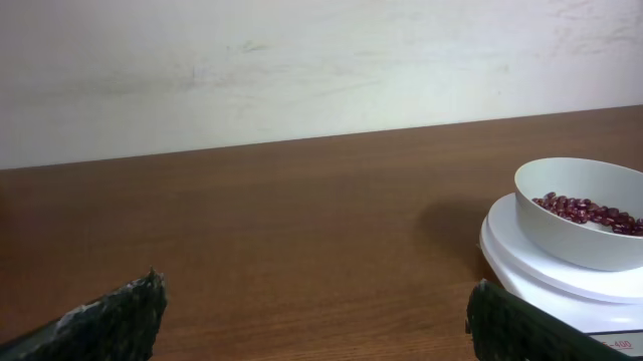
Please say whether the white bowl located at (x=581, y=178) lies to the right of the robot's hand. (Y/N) Y.
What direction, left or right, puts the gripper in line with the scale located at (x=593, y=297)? right
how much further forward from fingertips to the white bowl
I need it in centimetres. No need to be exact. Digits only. 22
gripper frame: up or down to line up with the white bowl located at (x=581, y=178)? down
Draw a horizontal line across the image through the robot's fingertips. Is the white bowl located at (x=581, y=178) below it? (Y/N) N.
